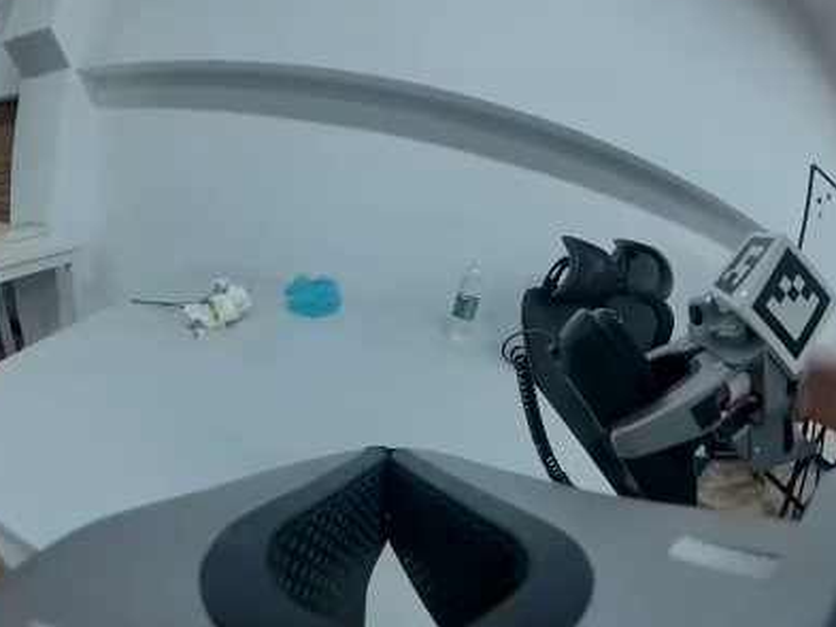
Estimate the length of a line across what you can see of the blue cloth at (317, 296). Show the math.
Real size ≈ 14.9 cm
Edges: (286, 296), (339, 296)
Size in the image = 339 - 286 = 53 px
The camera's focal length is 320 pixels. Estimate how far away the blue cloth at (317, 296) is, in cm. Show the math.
Depth = focal length · real size / size in the image = 320 · 14.9 / 53 = 90.0 cm
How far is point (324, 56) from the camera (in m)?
0.884
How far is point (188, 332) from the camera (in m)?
0.599
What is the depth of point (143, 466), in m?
0.287
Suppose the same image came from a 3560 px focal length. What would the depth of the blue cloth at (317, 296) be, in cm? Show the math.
Depth = focal length · real size / size in the image = 3560 · 14.9 / 53 = 1000.8 cm
